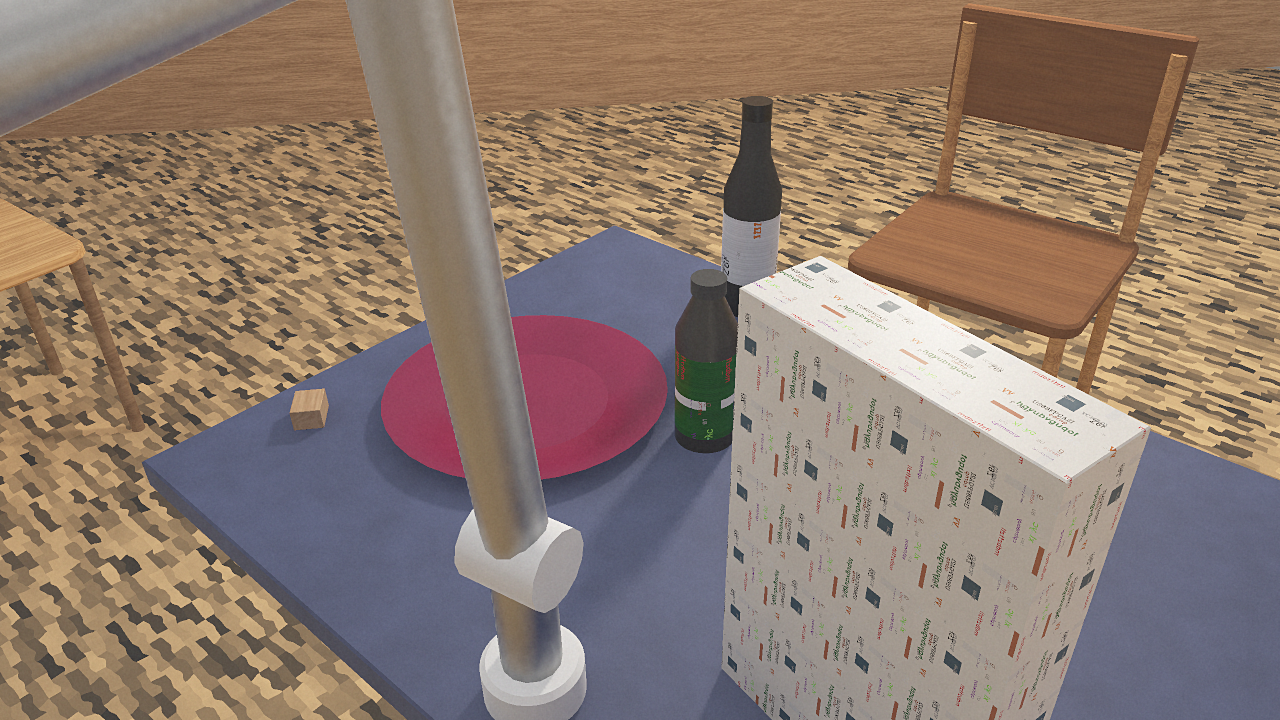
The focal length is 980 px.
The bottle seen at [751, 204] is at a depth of 99 cm.
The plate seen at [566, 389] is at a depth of 95 cm.
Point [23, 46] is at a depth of 25 cm.
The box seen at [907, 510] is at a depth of 46 cm.
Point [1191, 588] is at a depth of 73 cm.
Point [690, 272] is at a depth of 115 cm.
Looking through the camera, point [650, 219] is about 307 cm away.
